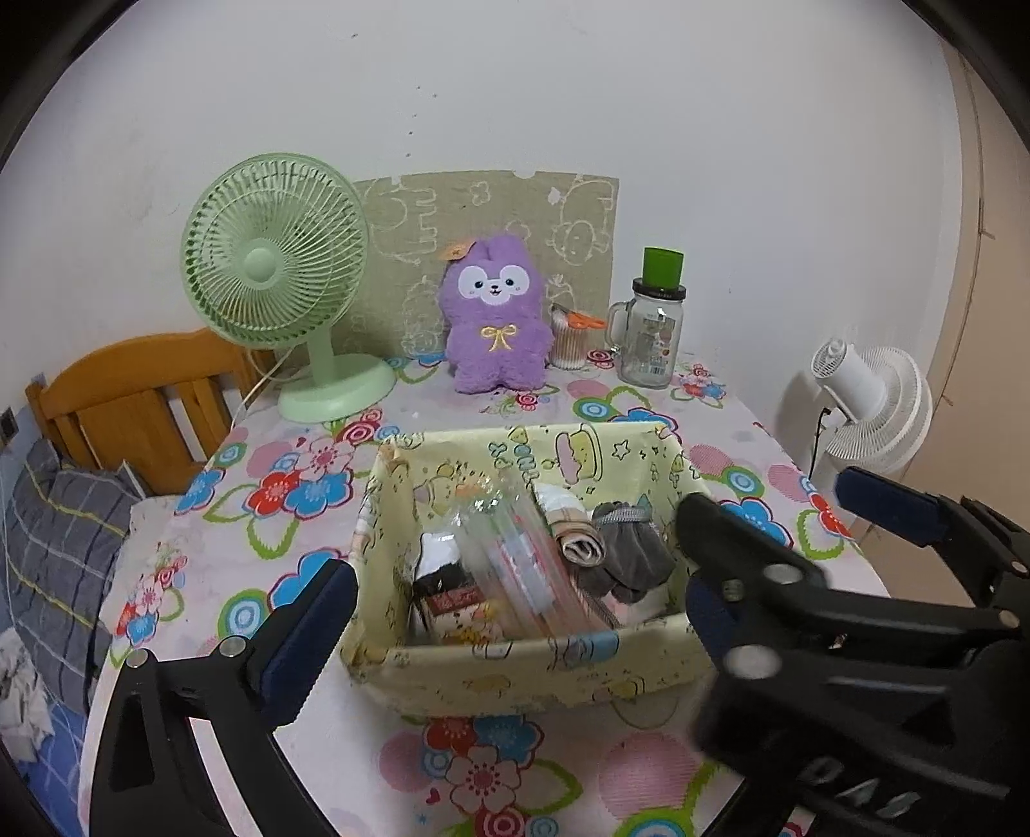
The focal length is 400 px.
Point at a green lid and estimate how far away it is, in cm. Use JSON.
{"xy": [663, 266], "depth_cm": 42.4}
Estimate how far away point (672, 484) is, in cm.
24.0
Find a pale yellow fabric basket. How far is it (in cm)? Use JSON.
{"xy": [624, 460], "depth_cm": 27.0}
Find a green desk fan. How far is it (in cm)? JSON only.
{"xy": [277, 236], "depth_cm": 27.7}
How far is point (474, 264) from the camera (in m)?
0.471
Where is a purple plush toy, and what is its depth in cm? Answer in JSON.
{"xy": [491, 291], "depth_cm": 46.2}
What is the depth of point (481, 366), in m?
0.472
